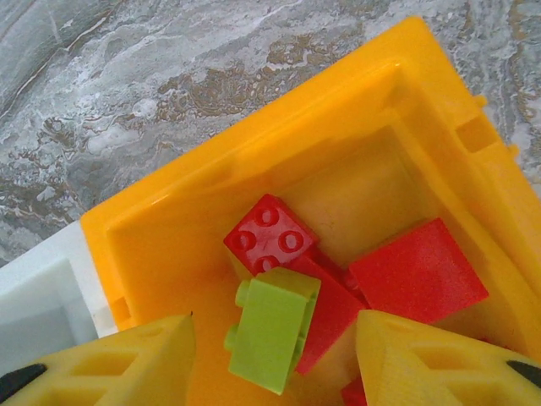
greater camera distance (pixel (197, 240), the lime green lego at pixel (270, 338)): pixel (197, 240)
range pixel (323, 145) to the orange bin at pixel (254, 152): 34 mm
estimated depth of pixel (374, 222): 155 mm
